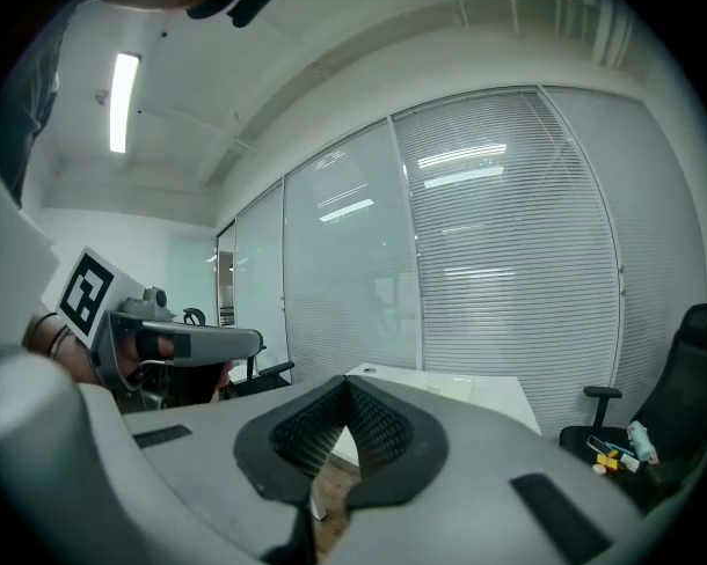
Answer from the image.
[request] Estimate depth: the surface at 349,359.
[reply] About 101 cm from the camera.
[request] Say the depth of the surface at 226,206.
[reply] Roughly 219 cm.
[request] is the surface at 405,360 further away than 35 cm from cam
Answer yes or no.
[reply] Yes.
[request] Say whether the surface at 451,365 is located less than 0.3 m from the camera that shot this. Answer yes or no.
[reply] No.
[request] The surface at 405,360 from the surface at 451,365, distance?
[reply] Close to 23 cm.
